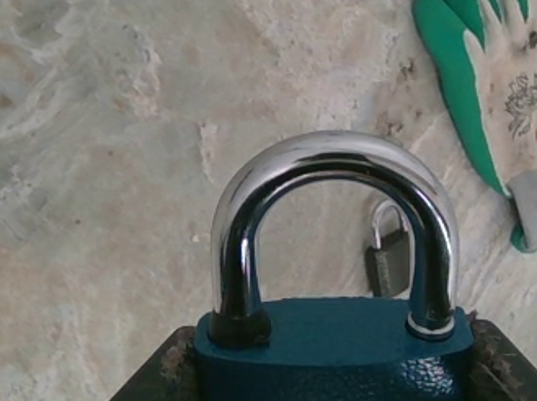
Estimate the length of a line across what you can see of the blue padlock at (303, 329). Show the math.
Real size ≈ 3.8 cm
Edges: (198, 329), (469, 329)
Apparent size = 469 - 198 = 271 px
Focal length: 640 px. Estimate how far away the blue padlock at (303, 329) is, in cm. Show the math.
Depth = focal length * real size / apparent size = 640 * 3.8 / 271 = 9.0 cm
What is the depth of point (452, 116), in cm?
36.2
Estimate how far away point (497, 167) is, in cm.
38.3
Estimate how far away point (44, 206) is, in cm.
22.2
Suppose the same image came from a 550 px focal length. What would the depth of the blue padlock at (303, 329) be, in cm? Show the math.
Depth = focal length * real size / apparent size = 550 * 3.8 / 271 = 7.7 cm
